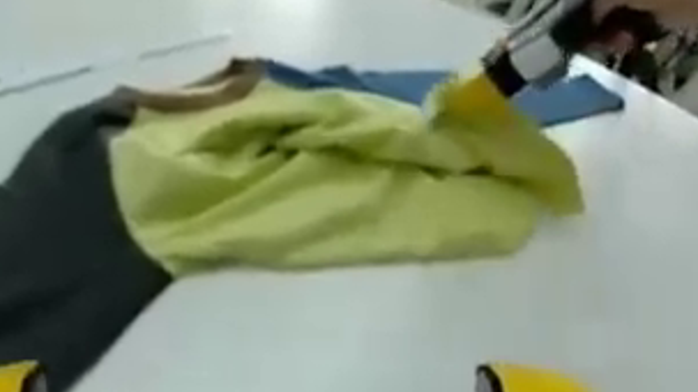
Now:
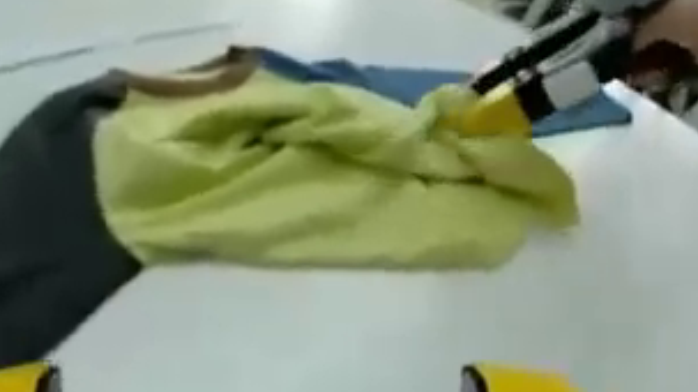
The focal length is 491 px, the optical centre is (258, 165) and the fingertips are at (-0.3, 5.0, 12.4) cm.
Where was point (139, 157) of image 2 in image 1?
[159, 171]
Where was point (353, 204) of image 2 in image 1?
[370, 202]
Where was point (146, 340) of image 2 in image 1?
[182, 349]
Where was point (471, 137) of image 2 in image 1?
[476, 130]
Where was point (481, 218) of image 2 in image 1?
[492, 208]
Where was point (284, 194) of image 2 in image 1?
[303, 198]
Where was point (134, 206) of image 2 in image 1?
[159, 219]
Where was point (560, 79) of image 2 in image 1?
[526, 54]
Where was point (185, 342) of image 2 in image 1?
[220, 348]
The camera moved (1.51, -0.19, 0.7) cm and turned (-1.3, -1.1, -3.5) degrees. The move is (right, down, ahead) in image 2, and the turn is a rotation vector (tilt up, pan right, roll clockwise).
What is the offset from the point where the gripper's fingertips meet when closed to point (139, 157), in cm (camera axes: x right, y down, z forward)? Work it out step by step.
In image 1: (159, 171)
Lens distortion: small
Without the rotation = (159, 171) rotated by (1.3, 1.1, 3.5) degrees = (169, 154)
Parallax in x = 169 - 139 = 30 px
Pixels from centre = 169 - 258 = -89 px
Depth = (focal length * move right - pixels from centre * move ahead) / parallax = (491 * 1.51 - (-89) * 0.7) / 30 = (741.41 - (-62.3)) / 30 = 803.71 / 30 = 26.8 cm
Right of the camera = (x - centre x) * depth / focal length = (139 - 258) * 26.8 / 491 = -6.5 cm
Down from the camera = (y - centre y) * depth / focal length = (157 - 165) * 26.8 / 491 = -0.4 cm
From the fingertips = (right, down, depth) - fingertips = (-6.5, -0.4, 26.8) - (-0.3, 5.0, 12.4) = (-6.2, -5.4, 14.4) cm
Is that point where the fingertips would close? no
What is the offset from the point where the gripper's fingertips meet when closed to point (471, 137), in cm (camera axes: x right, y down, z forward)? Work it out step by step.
In image 1: (476, 130)
Lens distortion: too large to triangulate
Depth by eye: about 30.7 cm
Right of the camera: about 14.3 cm
Down from the camera: about -1.9 cm
From the fingertips = (right, down, depth) - fingertips = (14.3, -1.9, 30.7) - (-0.3, 5.0, 12.4) = (14.6, -6.9, 18.3) cm
Is that point where the fingertips would close? no
